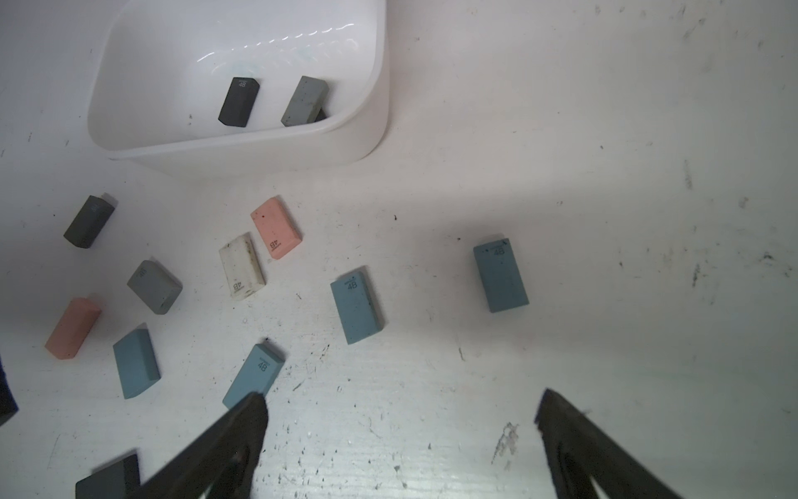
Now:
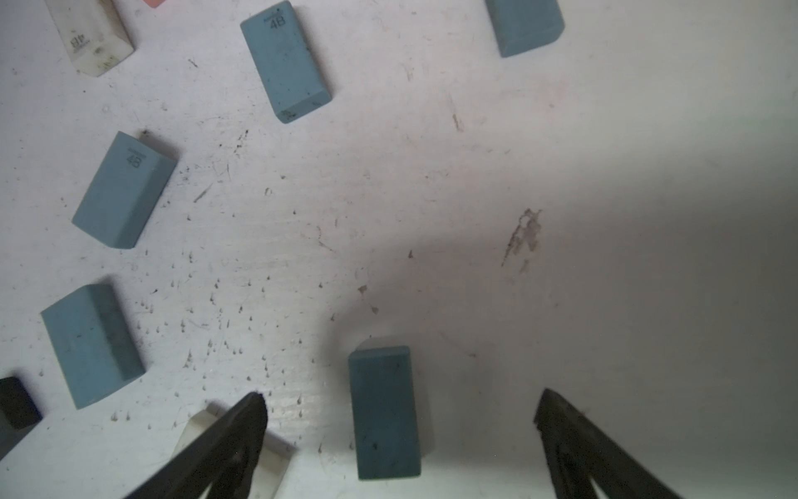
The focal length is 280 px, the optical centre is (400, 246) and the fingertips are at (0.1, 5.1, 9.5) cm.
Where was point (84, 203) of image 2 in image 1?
[230, 390]
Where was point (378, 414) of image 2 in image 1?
out of view
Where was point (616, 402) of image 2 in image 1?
out of view
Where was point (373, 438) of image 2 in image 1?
out of view
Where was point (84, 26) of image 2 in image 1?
[242, 277]
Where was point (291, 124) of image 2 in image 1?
[356, 344]
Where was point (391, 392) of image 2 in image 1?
out of view
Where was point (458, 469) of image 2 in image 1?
out of view
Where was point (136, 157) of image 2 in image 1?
[264, 364]
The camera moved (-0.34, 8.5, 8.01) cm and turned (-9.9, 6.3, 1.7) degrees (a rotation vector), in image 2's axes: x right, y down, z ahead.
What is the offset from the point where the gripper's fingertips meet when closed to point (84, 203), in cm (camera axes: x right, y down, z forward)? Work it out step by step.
Match in image 1: (230, 390)
Lens distortion: small, but non-square pixels can throw off triangulation
Estimated depth ≈ 12.5 cm
Right of the camera ≈ -14.2 cm
Down from the camera ≈ -1.8 cm
From the fingertips = (right, down, depth) − fingertips = (-14.2, -1.8, 12.5) − (0.1, 5.1, 9.5) = (-14.3, -6.9, 3.0) cm
If I closed now, would that point be between the fingertips? no
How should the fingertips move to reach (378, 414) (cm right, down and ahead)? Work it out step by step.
Match in image 1: out of view, so can't triangulate
Estimated depth ≈ 10.9 cm
Right of the camera ≈ -0.9 cm
Down from the camera ≈ 6.1 cm
From the fingertips = (right, down, depth) − fingertips = (-0.9, 6.1, 10.9) − (0.1, 5.1, 9.5) = (-1.0, 1.0, 1.4) cm
If I closed now, would that point be between the fingertips? maybe
